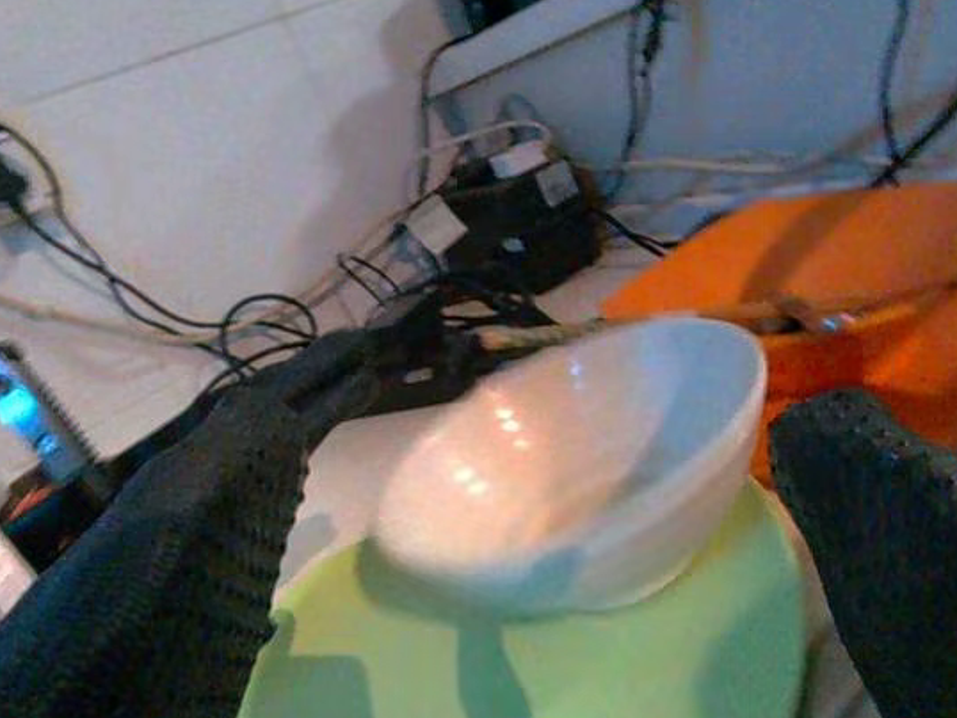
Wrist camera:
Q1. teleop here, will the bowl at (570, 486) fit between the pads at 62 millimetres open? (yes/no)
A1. no

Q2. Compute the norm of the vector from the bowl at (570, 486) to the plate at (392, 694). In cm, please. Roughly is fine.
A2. They're about 11 centimetres apart.

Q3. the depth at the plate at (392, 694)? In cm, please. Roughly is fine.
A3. The camera is 28 centimetres from the plate at (392, 694).

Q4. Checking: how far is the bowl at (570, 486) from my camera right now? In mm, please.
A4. Depth: 307 millimetres.

